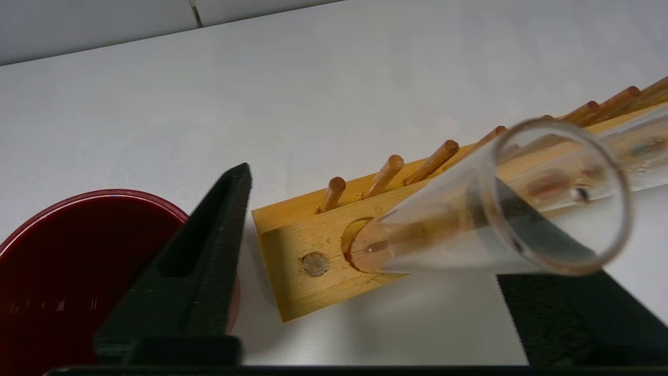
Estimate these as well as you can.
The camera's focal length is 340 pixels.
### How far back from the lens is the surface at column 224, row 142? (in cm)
Roughly 23.2 cm

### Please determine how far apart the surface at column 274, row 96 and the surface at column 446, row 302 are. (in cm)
Roughly 18.4 cm

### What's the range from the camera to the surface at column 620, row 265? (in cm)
Roughly 23.4 cm

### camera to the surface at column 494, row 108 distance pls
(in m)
Roughly 0.261 m

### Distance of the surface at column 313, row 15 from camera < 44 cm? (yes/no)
Yes

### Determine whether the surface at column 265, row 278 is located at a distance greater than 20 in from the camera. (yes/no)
No

